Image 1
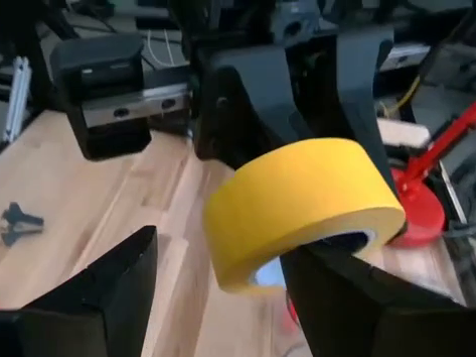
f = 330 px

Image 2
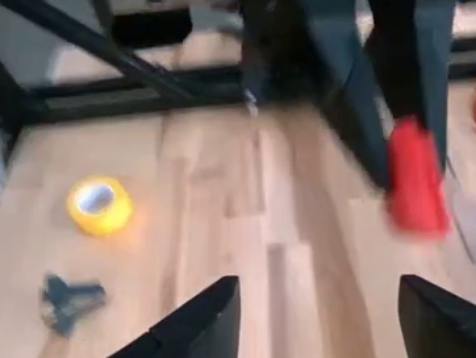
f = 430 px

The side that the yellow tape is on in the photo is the left.
